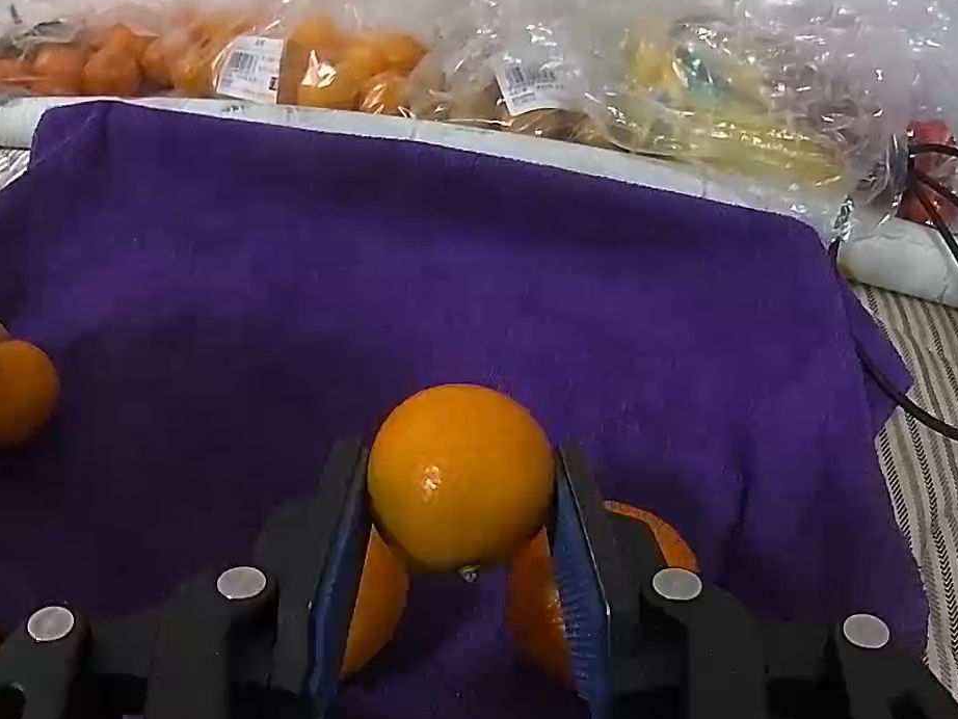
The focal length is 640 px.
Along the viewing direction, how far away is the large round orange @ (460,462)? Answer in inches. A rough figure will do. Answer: 4 in
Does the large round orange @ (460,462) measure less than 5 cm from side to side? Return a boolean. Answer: True
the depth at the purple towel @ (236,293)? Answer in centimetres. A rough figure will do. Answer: 23 cm
